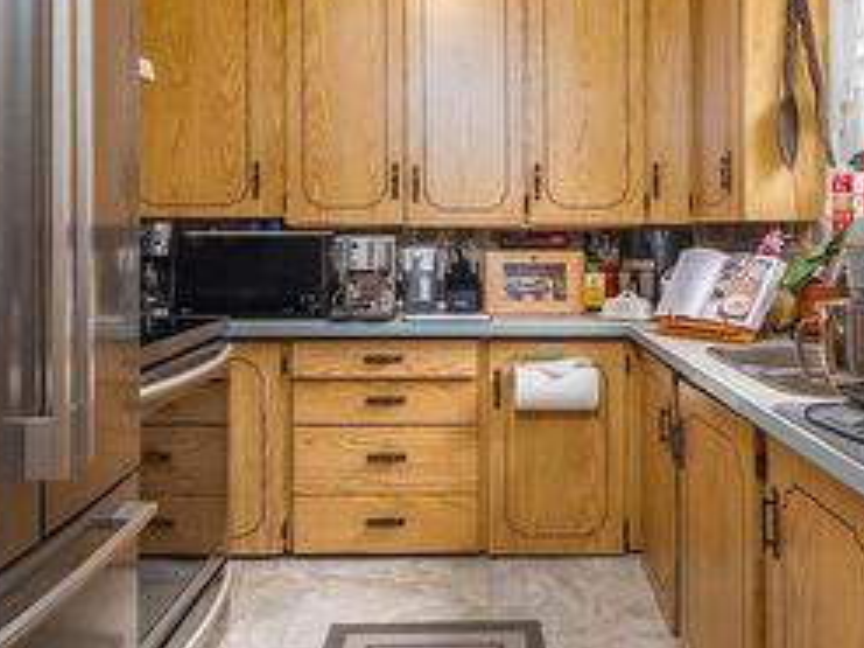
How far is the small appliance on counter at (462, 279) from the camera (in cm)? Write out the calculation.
Edge pixels: (462, 247), (462, 313)
Actual size ≈ 26.1 cm
Apparent size = 313 - 247 = 66 px
Focal length ≈ 850 px
Depth = focal length * actual size / apparent size = 850 * 26.1 / 66 = 336.1 cm
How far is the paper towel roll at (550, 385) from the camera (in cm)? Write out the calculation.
Edge pixels: (511, 385), (602, 385)
Actual size ≈ 30.9 cm
Apparent size = 602 - 511 = 91 px
Depth = focal length * actual size / apparent size = 850 * 30.9 / 91 = 288.6 cm
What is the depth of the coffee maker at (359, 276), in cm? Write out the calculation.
Edge pixels: (363, 233), (363, 318)
Actual size ≈ 32.2 cm
Apparent size = 318 - 233 = 85 px
Depth = focal length * actual size / apparent size = 850 * 32.2 / 85 = 322.0 cm
